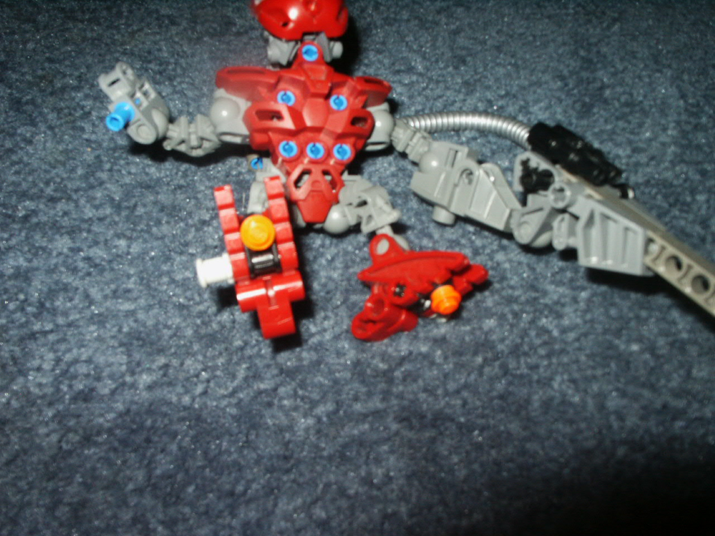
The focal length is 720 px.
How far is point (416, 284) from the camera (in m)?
0.192
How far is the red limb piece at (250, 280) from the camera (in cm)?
18.6
